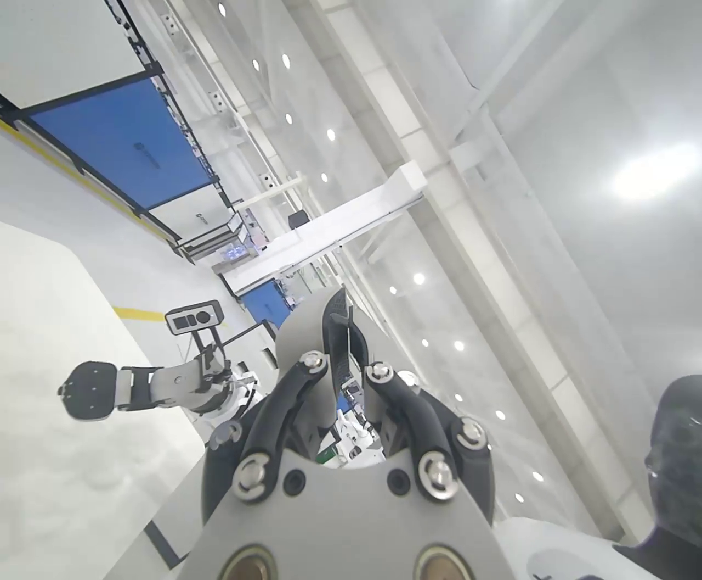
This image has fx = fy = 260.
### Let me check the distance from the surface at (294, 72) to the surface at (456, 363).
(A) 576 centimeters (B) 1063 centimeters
(A) 576 centimeters

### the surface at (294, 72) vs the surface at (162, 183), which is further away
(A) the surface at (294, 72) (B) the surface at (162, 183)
(A) the surface at (294, 72)

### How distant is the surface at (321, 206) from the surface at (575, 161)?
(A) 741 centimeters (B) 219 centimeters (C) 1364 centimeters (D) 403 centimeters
(D) 403 centimeters

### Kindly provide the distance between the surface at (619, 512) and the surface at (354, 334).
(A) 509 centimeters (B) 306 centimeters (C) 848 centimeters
(A) 509 centimeters

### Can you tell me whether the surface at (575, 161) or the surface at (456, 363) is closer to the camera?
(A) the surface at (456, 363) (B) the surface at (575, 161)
(B) the surface at (575, 161)

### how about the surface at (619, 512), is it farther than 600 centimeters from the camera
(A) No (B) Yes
(A) No

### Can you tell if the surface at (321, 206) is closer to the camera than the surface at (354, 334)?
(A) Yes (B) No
(B) No

